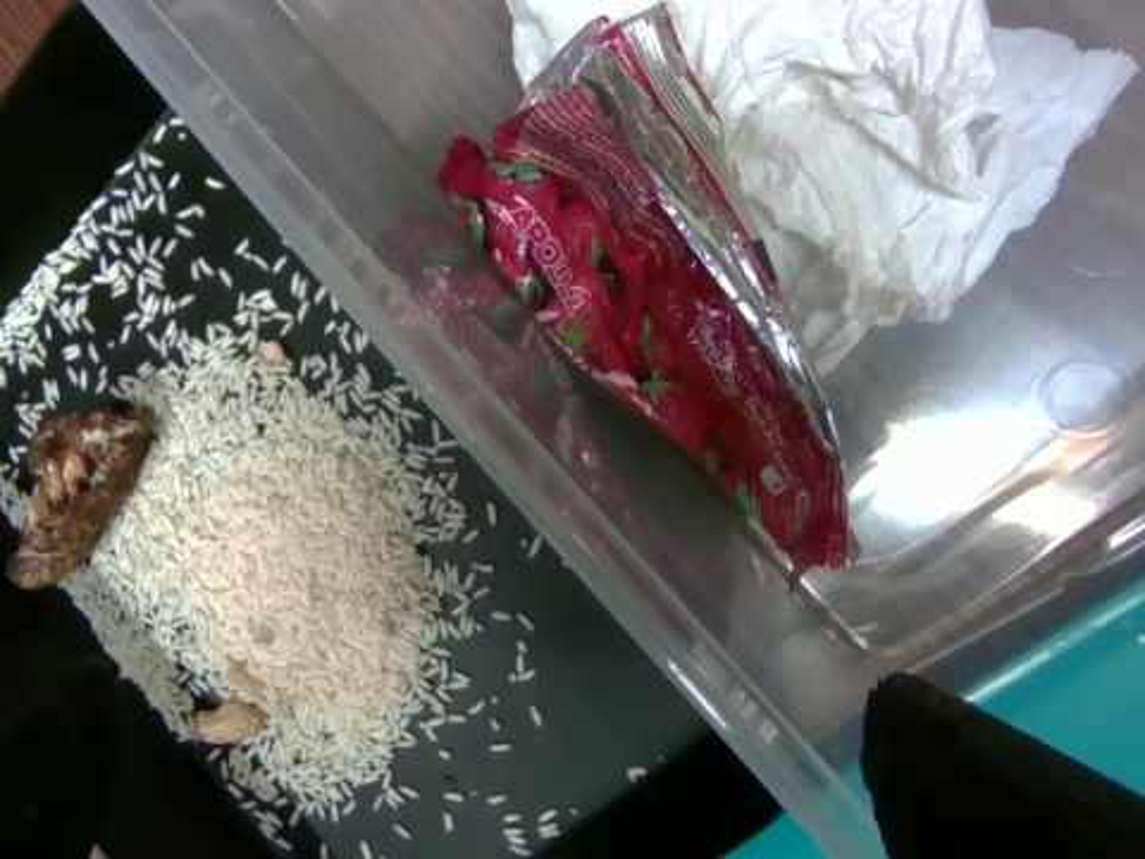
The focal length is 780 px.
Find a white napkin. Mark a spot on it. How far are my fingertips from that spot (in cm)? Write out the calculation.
Where the fingertips would meet: pixel (490, 706), depth ≈ 9.5 cm
White napkin: pixel (912, 115), depth ≈ 16.2 cm
Forward = object depth − fingertip depth = 16.2 − 9.5 = 6.7 cm
Right of the fingertips ≈ 8.8 cm
Down from the fingertips ≈ -10.0 cm
Total distance = √(forward² + right² + down²) = √(6.7² + 8.8² + (-10.0)²) = 14.9 cm
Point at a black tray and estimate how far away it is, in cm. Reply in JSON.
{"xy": [75, 118], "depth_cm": 22.7}
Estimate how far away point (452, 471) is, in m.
0.229
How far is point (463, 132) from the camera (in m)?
0.216
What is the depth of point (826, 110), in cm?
16.6
